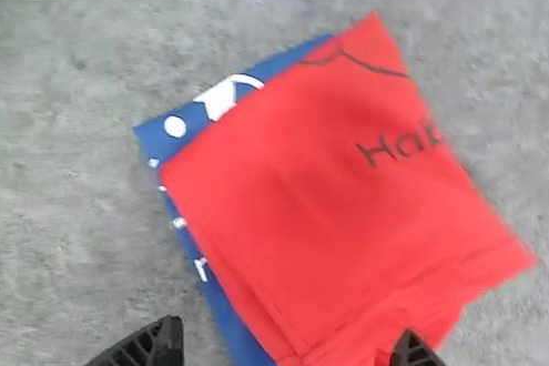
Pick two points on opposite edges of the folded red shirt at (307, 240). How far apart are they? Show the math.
Real span ≈ 13.5 cm
Edges: (227, 293), (449, 149)
Apparent span = √((449 - 227)² + (293 - 149)²) = 265 px
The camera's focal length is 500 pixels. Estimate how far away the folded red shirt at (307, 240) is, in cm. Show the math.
Distance = focal length × real span / apparent span = 500 × 13.5 / 265 = 25.5 cm
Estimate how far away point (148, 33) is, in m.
0.29
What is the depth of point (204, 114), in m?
0.27
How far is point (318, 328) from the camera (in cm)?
25.9
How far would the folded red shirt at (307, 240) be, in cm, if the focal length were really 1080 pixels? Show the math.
Distance = focal length × real span / apparent span = 1080 × 13.5 / 265 = 55.0 cm
